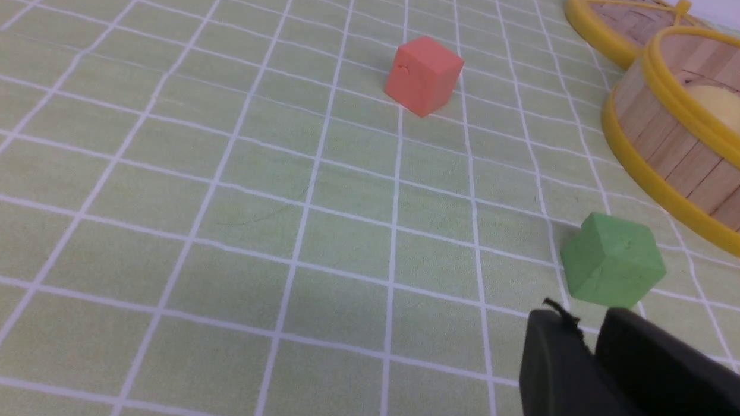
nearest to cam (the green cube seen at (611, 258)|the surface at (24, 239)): The surface at (24, 239).
